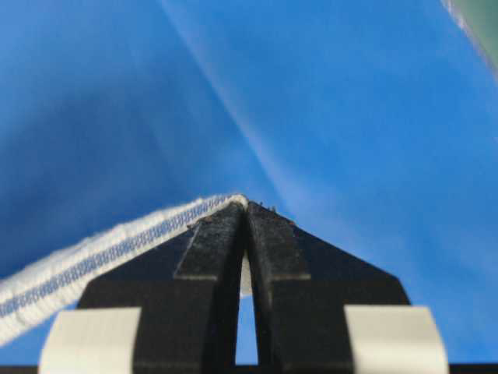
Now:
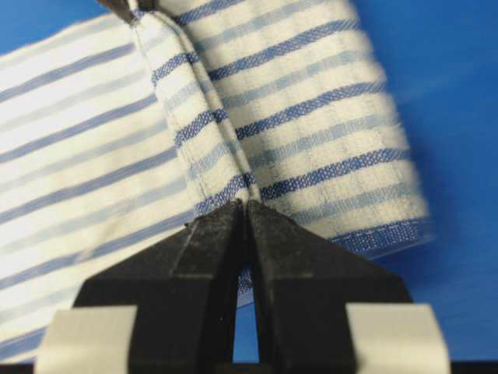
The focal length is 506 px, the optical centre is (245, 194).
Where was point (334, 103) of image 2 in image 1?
[135, 221]
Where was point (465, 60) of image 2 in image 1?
[217, 177]
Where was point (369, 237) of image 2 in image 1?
hidden
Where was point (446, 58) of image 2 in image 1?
[205, 177]
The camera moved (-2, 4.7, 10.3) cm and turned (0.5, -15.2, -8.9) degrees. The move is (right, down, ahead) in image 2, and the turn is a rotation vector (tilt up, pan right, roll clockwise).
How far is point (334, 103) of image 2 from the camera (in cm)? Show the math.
Same point in image 1: (135, 221)
Lens distortion: small
Without the rotation = (135, 221) rotated by (-0.5, 15.2, 8.9) degrees = (267, 218)
Parallax in y = 218 - 103 = 115 px
Pixels from centre = 218 - 194 = 24 px
Depth = (focal length · move down - pixels from centre · move ahead) / parallax = (506 · 4.7 - 24 · 10.3) / 115 = (2378.2 - 247.2) / 115 = 2131 / 115 = 18.5 cm
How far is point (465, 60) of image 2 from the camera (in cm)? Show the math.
Same point in image 1: (217, 177)
Lens distortion: small
Without the rotation = (217, 177) rotated by (-0.5, 15.2, 8.9) degrees = (355, 188)
Parallax in y = 188 - 60 = 128 px
Pixels from centre = 188 - 194 = -6 px
Depth = (focal length · move down - pixels from centre · move ahead) / parallax = (506 · 4.7 - (-6) · 10.3) / 128 = (2378.2 - (-61.8)) / 128 = 2440 / 128 = 19.1 cm
